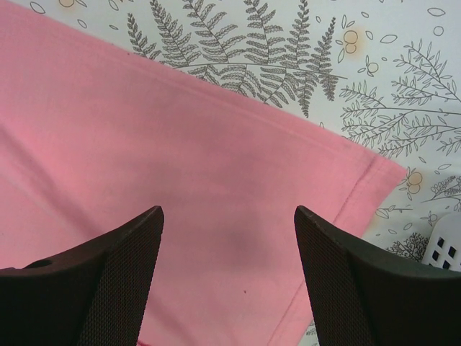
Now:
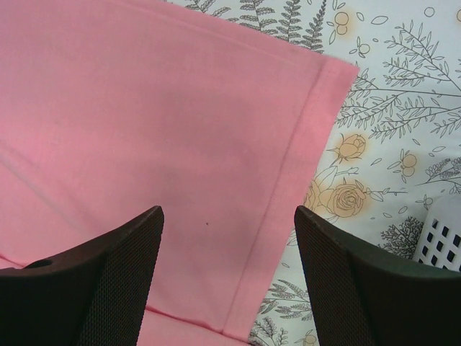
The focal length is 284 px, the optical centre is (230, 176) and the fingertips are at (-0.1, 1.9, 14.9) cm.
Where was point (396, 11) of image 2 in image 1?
[405, 29]
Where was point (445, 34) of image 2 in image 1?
[453, 53]
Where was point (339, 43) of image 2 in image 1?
[347, 62]
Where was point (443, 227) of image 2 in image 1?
[449, 247]
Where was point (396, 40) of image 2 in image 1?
[405, 58]
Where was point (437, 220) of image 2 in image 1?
[443, 239]
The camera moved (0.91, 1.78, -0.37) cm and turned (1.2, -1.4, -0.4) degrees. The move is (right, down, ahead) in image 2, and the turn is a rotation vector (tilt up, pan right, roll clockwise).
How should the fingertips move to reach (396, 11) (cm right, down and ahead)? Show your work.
Match in image 1: (405, 29)
Lens distortion: small
Corrected for the turn = (405, 29) rotated by (-1.2, 1.4, 0.4) degrees = (414, 36)
Disparity in y = 36 - 11 = 25 px
Pixels from centre = 36 - 176 = -140 px
Depth = (focal length · move down - pixels from centre · move ahead) / disparity = (284 · 1.78 - (-140) · (-0.37)) / 25 = (505.52 - 51.8) / 25 = 453.72 / 25 = 18.1 cm
Right of the camera ≈ 10.7 cm
Down from the camera ≈ -10.6 cm
Offset = (right, down, depth) - fingertips = (10.7, -10.6, 18.1) - (-0.1, 1.9, 14.9) = (10.8, -12.5, 3.2) cm
Between the fingers? no
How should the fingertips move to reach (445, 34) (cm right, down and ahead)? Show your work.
Match in image 1: (453, 53)
Lens distortion: small
Corrected for the turn = (453, 53) rotated by (-1.2, 1.4, 0.4) degrees = (463, 59)
Disparity in y = 59 - 34 = 25 px
Pixels from centre = 59 - 176 = -117 px
Depth = (focal length · move down - pixels from centre · move ahead) / disparity = (284 · 1.78 - (-117) · (-0.37)) / 25 = (505.52 - 43.29) / 25 = 462.23 / 25 = 18.5 cm
Right of the camera ≈ 14.2 cm
Down from the camera ≈ -9.4 cm
Offset = (right, down, depth) - fingertips = (14.2, -9.4, 18.5) - (-0.1, 1.9, 14.9) = (14.3, -11.3, 3.6) cm
Between the fingers? no
